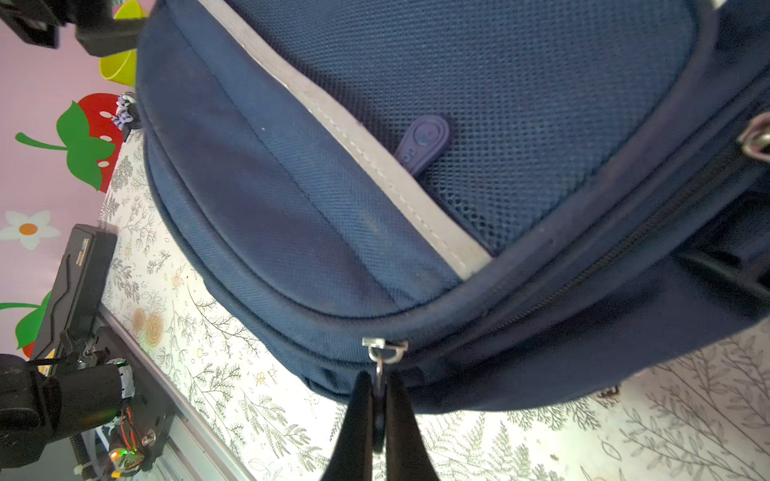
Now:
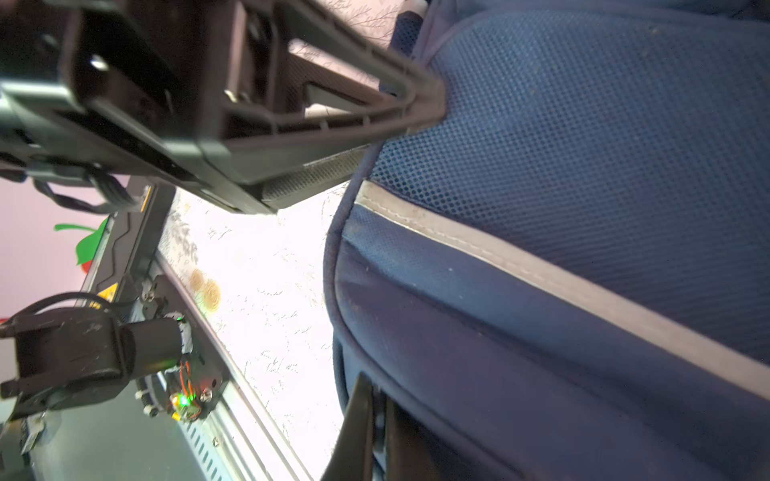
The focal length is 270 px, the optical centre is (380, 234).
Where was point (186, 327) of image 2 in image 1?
[126, 370]
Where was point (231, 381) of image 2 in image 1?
[177, 415]
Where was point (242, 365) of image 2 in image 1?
[186, 392]
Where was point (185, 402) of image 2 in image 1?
[126, 453]
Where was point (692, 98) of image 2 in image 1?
out of view
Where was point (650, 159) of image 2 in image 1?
out of view
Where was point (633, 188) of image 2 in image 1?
out of view
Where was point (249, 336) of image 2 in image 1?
[191, 357]
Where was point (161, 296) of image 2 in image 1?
[102, 348]
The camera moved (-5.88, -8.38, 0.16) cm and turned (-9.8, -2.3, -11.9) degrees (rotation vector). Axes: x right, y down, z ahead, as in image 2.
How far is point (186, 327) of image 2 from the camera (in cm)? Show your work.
In image 1: (126, 370)
Lens distortion: small, but non-square pixels can throw off triangulation
Estimated depth ≈ 35.3 cm
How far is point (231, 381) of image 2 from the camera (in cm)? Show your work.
In image 1: (177, 415)
Lens distortion: small, but non-square pixels can throw off triangulation
Estimated depth ≈ 32.9 cm
